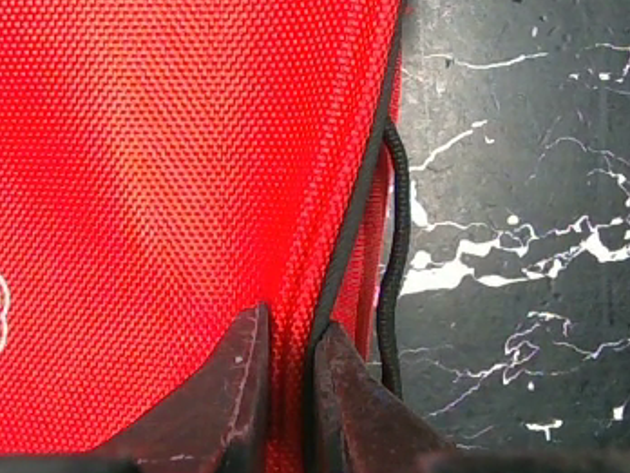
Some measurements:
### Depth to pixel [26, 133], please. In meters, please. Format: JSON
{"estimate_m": 0.151}

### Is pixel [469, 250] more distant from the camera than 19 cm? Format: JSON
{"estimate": true}

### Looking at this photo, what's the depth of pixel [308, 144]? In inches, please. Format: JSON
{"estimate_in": 5.4}

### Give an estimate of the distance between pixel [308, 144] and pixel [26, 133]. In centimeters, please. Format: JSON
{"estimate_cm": 6.3}

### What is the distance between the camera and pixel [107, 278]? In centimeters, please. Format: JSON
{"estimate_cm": 15.1}

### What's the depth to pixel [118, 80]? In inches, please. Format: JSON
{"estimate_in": 5.7}

